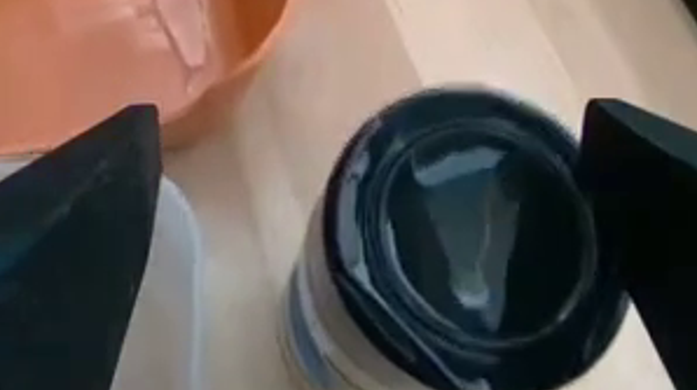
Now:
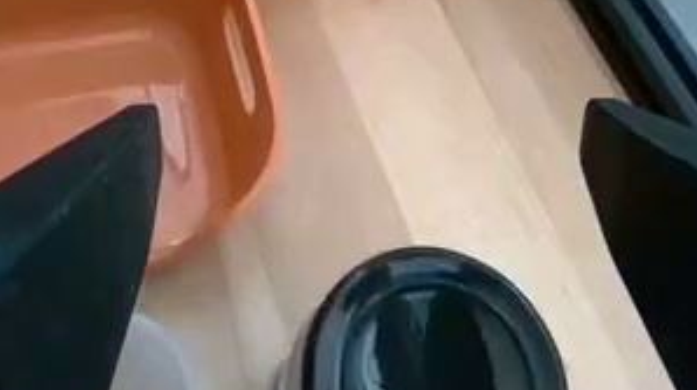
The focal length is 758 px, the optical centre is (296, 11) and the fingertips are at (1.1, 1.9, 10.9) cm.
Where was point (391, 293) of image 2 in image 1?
[416, 138]
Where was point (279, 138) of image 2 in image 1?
out of view
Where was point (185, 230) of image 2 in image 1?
[196, 93]
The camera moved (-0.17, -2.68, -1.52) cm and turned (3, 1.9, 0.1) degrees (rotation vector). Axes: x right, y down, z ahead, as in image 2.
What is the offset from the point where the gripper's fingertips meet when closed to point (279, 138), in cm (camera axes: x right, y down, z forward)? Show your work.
Same point in image 1: out of view, so can't triangulate
Estimated depth ≈ 19.1 cm
Right of the camera = (x - centre x) * depth / focal length = (279 - 296) * 19.1 / 758 = -0.4 cm
Down from the camera = (y - centre y) * depth / focal length = (138 - 11) * 19.1 / 758 = 3.2 cm
Offset = (right, down, depth) - fingertips = (-0.4, 3.2, 19.1) - (1.1, 1.9, 10.9) = (-1.5, 1.3, 8.2) cm
Between the fingers? no
